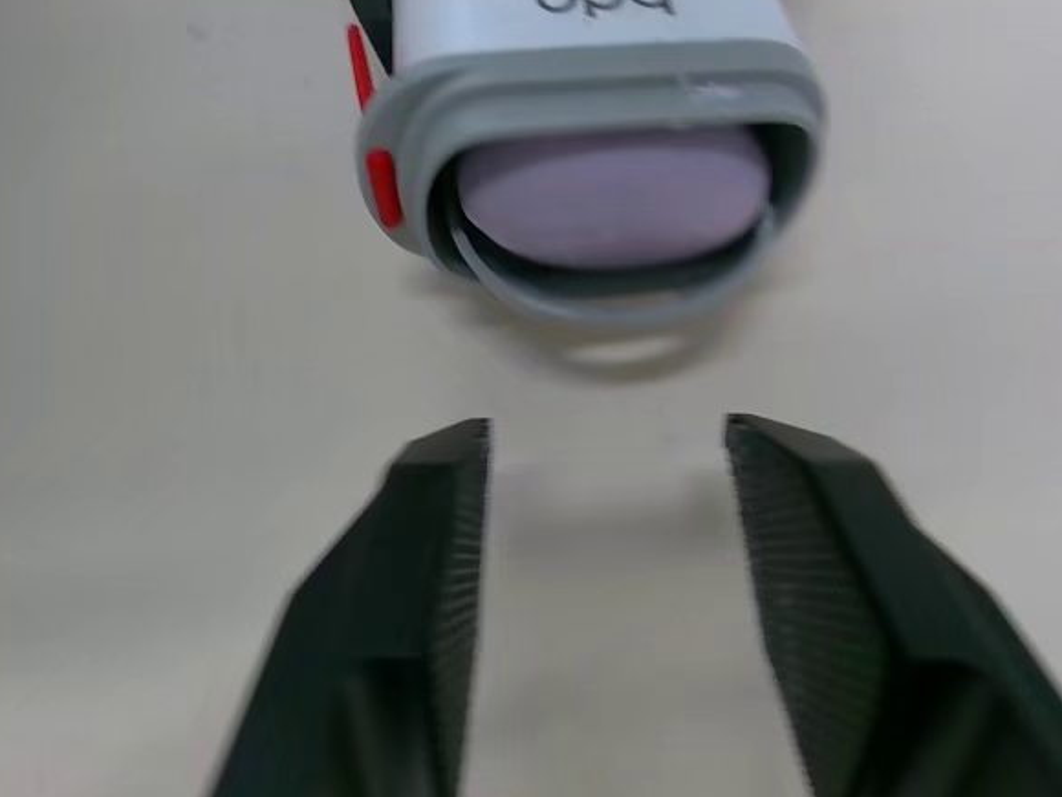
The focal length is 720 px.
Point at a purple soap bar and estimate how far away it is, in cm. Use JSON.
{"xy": [658, 196], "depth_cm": 11.6}
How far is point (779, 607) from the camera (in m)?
0.085
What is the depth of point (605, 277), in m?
0.130
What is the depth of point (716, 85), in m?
0.113
